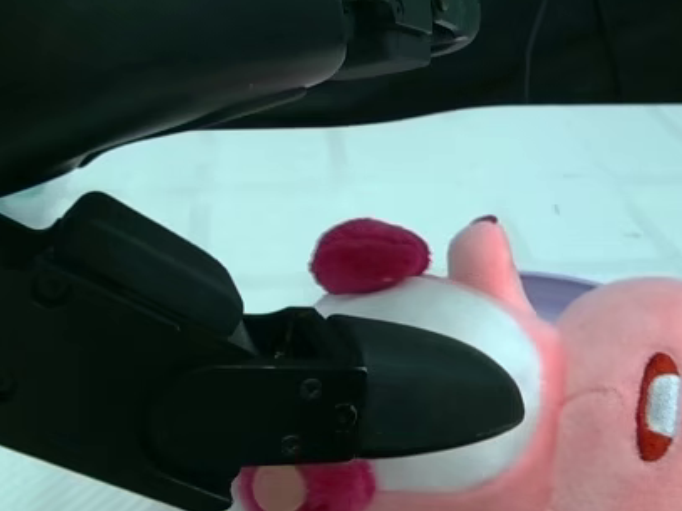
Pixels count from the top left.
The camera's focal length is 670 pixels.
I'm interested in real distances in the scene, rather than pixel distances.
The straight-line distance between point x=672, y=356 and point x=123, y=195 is 12.8 inches.
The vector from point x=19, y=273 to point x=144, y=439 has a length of 1.1 inches.
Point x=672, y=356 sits 6.9 inches from the camera.
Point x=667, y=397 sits 6.5 inches from the camera.
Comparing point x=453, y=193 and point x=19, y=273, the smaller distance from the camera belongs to point x=19, y=273.
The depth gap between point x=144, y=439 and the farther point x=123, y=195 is 12.5 inches.
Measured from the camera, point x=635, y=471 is 6.2 inches away.
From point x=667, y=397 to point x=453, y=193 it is 11.0 inches.
